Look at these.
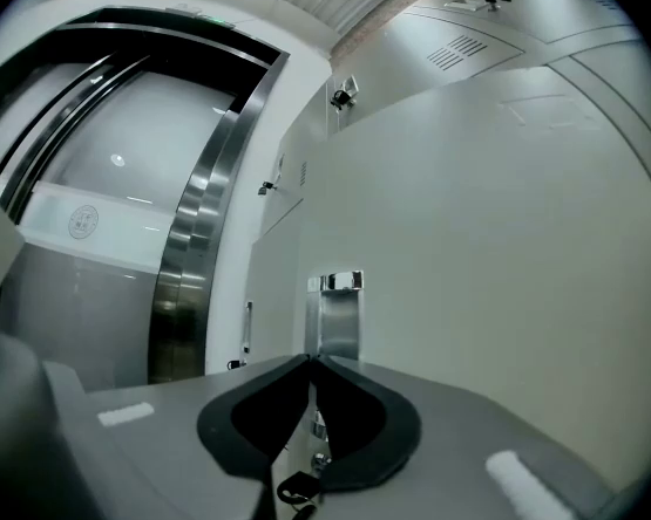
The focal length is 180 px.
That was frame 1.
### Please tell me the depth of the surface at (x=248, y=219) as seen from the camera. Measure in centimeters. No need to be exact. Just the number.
49

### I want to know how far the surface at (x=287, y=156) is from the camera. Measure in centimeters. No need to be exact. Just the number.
46

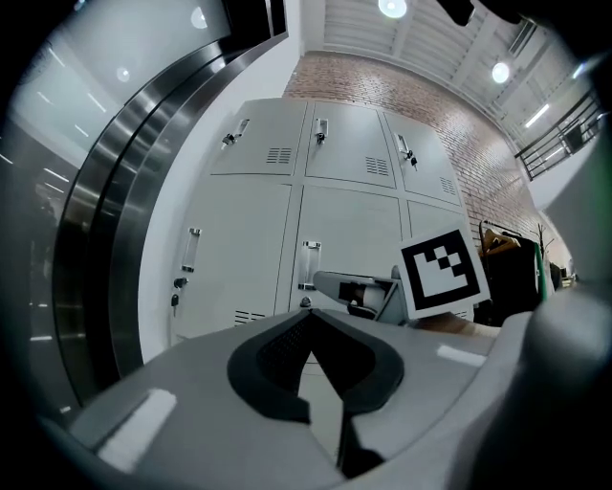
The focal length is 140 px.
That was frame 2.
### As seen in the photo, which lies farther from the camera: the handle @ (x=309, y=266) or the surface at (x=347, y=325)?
handle @ (x=309, y=266)

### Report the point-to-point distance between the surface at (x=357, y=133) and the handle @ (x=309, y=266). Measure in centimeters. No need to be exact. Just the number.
47

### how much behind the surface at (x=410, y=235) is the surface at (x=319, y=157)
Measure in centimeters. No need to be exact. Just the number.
5

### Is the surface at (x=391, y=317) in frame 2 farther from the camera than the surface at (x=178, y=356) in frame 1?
no

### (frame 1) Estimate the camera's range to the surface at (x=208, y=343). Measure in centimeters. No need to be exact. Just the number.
34

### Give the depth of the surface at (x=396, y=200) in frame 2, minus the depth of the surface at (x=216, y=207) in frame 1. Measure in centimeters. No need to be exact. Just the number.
-8

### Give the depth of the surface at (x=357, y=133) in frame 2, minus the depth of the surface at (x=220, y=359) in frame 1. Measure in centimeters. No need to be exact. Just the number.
7

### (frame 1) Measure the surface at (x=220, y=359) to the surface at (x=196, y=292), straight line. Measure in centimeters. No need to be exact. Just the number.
17

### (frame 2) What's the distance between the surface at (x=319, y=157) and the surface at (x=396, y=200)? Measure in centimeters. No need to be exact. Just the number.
25

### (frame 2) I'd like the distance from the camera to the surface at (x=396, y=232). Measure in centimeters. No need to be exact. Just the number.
33

